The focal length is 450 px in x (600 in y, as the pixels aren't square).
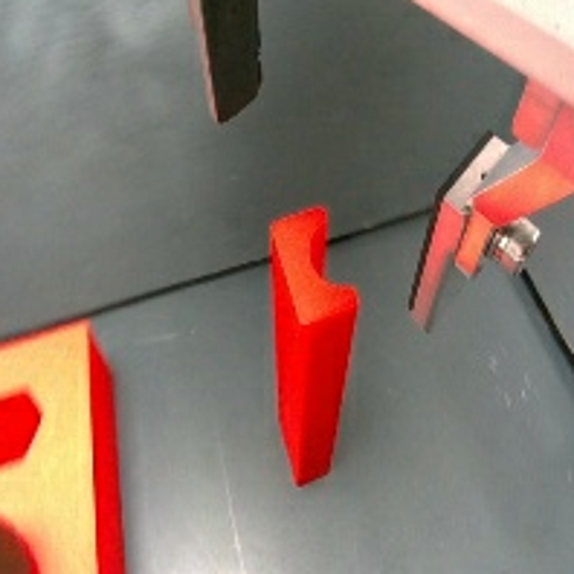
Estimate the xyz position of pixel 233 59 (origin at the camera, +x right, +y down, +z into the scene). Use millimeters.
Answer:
(-16, -51, 133)

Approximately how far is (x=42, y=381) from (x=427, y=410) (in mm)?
240

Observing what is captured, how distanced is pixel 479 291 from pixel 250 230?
181 millimetres

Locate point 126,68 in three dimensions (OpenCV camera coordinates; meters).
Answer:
(-0.109, -0.112, 0.307)

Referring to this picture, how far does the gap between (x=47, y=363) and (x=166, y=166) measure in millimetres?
125

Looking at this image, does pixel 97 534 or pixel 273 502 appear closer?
pixel 97 534

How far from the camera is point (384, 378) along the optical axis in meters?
0.316

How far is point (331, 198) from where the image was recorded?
353 mm

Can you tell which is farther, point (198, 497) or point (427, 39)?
point (427, 39)

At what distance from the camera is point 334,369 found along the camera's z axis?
193 mm

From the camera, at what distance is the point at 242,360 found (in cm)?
32.3

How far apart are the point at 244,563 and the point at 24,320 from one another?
198 millimetres

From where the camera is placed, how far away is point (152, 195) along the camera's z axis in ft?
1.068

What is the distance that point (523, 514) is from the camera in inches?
10.89

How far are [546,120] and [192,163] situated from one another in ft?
0.891

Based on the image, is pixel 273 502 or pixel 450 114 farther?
pixel 450 114

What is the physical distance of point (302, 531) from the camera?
27.4cm

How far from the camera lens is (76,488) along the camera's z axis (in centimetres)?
23.6

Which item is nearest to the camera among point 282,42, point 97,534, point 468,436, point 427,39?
point 97,534

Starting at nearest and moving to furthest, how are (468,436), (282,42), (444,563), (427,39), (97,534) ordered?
(97,534)
(444,563)
(468,436)
(282,42)
(427,39)

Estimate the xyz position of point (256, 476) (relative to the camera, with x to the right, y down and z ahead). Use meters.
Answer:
(-0.019, 0.090, 0.288)

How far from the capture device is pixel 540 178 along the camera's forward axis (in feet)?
0.290

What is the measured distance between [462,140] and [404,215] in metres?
0.068
